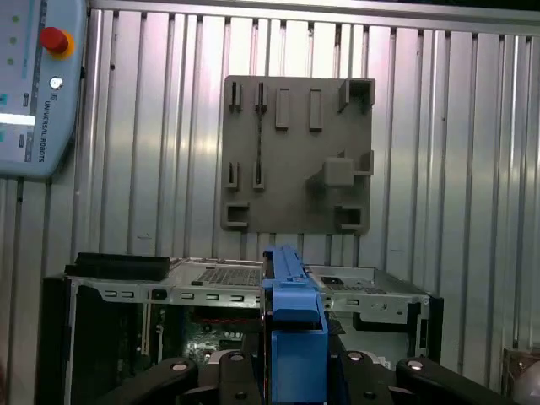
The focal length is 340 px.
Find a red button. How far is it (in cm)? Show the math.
Pixel: (55, 41)
Opposite edges: (54, 28), (54, 53)
Apparent size = 53 − 28 = 25 px
True size ≈ 2.9 cm
Distance from the camera = focal length × true size ÷ apparent size = 340 × 2.9 ÷ 25 = 39.4 cm
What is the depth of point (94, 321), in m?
0.354
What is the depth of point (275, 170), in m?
0.468
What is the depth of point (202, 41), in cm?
47.6
